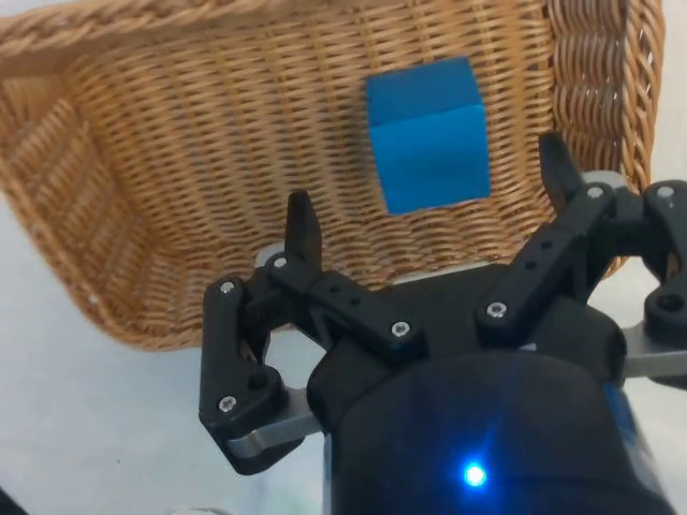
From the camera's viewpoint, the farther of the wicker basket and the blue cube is the wicker basket.
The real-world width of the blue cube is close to 0.05 metres.
